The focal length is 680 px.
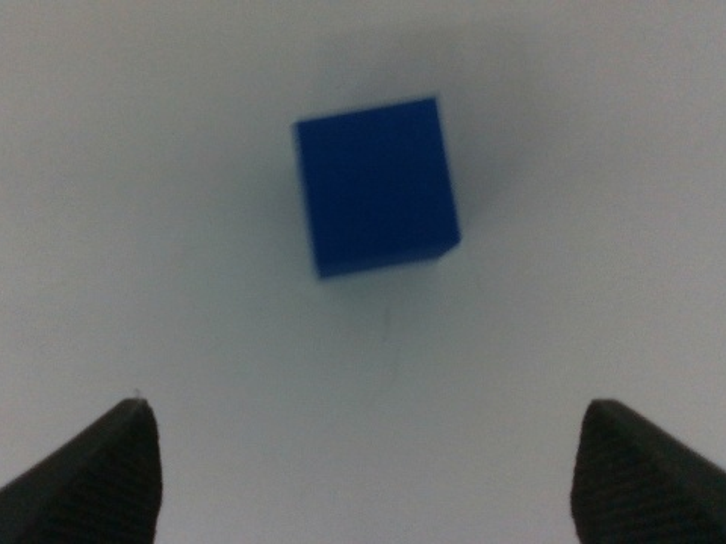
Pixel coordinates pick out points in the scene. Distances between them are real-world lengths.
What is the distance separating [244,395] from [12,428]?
9.1 cm

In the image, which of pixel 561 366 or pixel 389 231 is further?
pixel 561 366

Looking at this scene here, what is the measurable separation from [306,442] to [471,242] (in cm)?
10.2

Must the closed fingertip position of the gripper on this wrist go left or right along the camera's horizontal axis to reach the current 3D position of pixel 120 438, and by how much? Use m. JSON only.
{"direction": "left", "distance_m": 0.035}

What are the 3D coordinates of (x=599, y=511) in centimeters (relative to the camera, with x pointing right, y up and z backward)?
(3.7, -3.8, -11.0)

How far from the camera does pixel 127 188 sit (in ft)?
0.892

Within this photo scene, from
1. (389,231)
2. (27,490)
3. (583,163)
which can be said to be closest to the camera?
(27,490)

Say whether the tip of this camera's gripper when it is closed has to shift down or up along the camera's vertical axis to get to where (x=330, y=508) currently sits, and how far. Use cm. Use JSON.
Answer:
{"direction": "down", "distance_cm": 5.9}

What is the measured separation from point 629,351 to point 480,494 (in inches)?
3.18

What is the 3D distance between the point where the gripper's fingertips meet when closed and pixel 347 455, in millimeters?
152

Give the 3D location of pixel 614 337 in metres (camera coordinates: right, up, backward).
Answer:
(0.098, -0.026, -0.275)

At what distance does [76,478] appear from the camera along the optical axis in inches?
3.40

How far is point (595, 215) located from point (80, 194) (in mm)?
207

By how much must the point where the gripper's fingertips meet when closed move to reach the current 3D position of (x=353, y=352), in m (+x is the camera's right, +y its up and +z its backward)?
(-0.004, 0.001, -0.151)

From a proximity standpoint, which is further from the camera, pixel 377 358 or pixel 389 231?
pixel 377 358

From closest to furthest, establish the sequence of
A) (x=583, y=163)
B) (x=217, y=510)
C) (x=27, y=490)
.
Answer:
(x=27, y=490) < (x=217, y=510) < (x=583, y=163)

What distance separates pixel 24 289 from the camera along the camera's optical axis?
0.265 m

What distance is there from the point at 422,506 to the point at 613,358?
0.308ft

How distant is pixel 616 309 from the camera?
27.6cm

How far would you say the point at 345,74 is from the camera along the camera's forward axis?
11.06 inches

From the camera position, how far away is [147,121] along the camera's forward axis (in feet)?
0.902

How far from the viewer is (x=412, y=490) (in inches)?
10.46

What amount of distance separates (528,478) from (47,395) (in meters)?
0.190

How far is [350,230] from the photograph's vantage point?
0.222m

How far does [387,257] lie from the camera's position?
226 millimetres

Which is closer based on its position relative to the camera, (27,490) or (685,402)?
(27,490)

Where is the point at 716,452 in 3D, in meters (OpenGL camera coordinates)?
(0.135, -0.069, -0.271)
